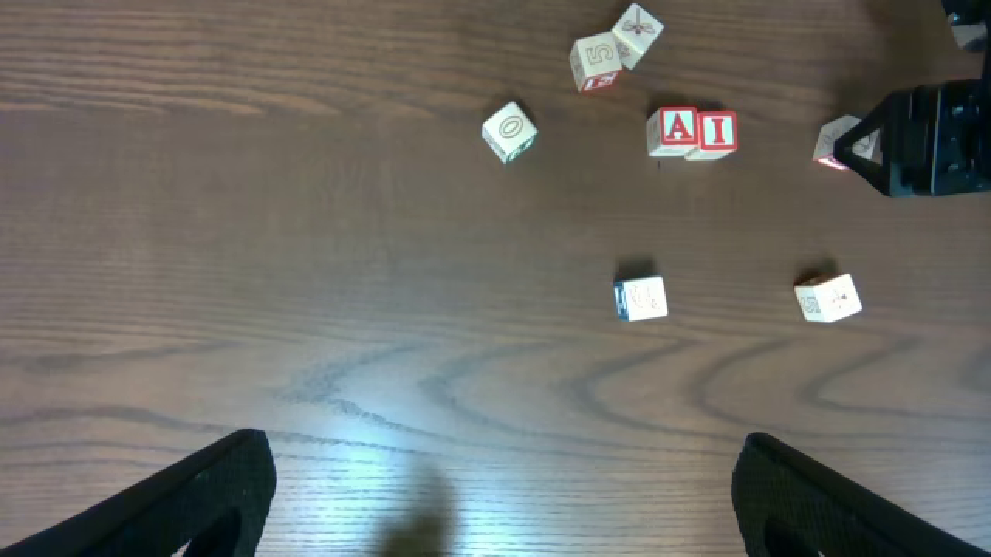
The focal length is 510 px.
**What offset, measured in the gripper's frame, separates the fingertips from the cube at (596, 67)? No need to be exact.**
0.07 metres right / 0.05 metres up / 0.34 metres forward.

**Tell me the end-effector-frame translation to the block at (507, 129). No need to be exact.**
0.01 metres right / 0.01 metres up / 0.31 metres forward.

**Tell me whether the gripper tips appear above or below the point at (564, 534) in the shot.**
Above.

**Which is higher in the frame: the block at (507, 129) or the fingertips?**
The block at (507, 129).

